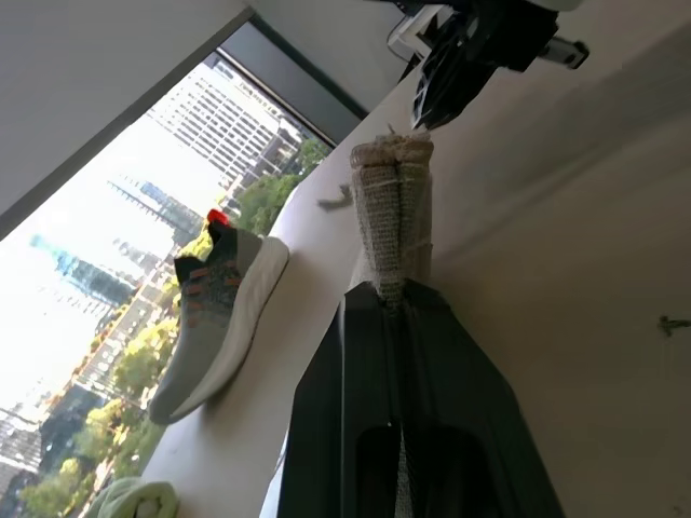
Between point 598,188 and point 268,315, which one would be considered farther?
point 268,315

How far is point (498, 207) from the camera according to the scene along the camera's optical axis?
9.23 inches

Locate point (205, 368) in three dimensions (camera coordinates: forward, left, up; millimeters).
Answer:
(429, 140, -103)

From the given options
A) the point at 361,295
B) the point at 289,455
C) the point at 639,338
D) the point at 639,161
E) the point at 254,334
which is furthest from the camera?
the point at 254,334

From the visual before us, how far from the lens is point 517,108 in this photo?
28.4cm

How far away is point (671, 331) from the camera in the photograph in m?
0.123

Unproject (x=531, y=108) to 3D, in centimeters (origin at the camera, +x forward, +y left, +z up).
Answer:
(26.8, -11.7, 9.9)

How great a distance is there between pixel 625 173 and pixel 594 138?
0.037 m

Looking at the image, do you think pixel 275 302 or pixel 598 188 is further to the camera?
pixel 275 302

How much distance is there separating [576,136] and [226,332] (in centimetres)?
36.2

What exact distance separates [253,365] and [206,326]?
0.069 m

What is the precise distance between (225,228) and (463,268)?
380mm

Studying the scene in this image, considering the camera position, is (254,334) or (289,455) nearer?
(289,455)

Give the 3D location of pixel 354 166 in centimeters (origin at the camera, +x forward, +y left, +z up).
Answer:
(9.7, -0.2, 2.2)

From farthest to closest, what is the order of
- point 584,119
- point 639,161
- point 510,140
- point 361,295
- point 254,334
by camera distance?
1. point 254,334
2. point 510,140
3. point 584,119
4. point 639,161
5. point 361,295

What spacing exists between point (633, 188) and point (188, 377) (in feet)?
1.306

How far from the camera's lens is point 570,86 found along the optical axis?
9.71 inches

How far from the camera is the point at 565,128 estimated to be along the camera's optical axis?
0.227 meters

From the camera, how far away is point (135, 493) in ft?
1.128

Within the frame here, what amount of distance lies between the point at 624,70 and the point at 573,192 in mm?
80

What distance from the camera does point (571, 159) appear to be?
0.680ft

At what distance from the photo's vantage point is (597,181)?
185 mm

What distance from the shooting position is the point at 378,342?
2.82 inches
